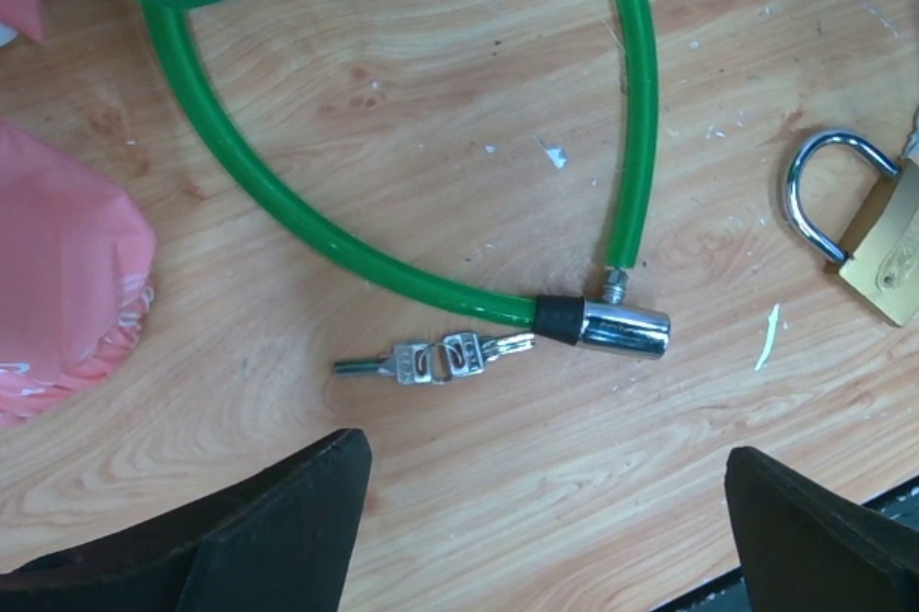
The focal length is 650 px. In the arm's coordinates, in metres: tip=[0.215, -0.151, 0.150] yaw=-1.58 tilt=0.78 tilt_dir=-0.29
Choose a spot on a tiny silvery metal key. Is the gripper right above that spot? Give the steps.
Tiny silvery metal key: pixel (422, 362)
Spot straight below the gripper: (466, 371)
Offset right in the image: about -0.018 m
Offset up in the image: about 0.004 m
Image right, in the arm's axes = (cos(yaw), sin(yaw)) = (cos(-1.58), sin(-1.58)) = (-0.009, -1.000)
Image up, in the arm's axes = (-sin(yaw), cos(yaw)) = (1.000, -0.009)
Move = offset right * image right + offset up * image up = -0.018 * (-0.009, -1.000) + 0.004 * (1.000, -0.009) = (0.004, 0.018) m
New position = tip + move = (0.215, -0.151) + (0.004, 0.018) = (0.219, -0.133) m
Distance to move = sqrt(0.004^2 + 0.018^2) = 0.018 m
Lined up (within 0.02 m)? 0.018 < 0.02, so yes
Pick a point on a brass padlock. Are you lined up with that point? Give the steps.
Brass padlock: pixel (894, 252)
Spot straight below the gripper: (466, 371)
Offset right in the image: about 0.204 m
Offset up in the image: about 0.056 m
Image right, in the arm's axes = (cos(yaw), sin(yaw)) = (cos(-1.58), sin(-1.58)) = (-0.009, -1.000)
Image up, in the arm's axes = (-sin(yaw), cos(yaw)) = (1.000, -0.009)
Move = offset right * image right + offset up * image up = 0.204 * (-0.009, -1.000) + 0.056 * (1.000, -0.009) = (0.054, -0.205) m
New position = tip + move = (0.215, -0.151) + (0.054, -0.205) = (0.269, -0.356) m
Distance to move = sqrt(0.054^2 + (-0.205)^2) = 0.212 m
Lined up (within 0.02 m)? 0.212 >= 0.02, so no
